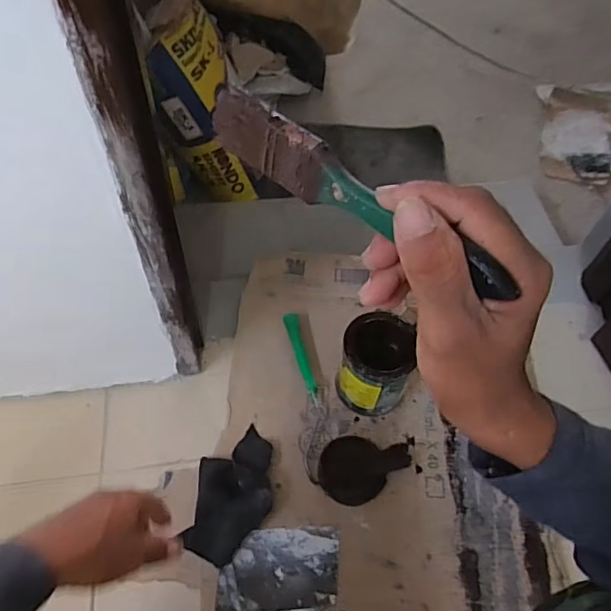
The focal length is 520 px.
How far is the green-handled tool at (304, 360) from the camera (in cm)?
80.7
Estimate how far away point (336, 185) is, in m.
0.266
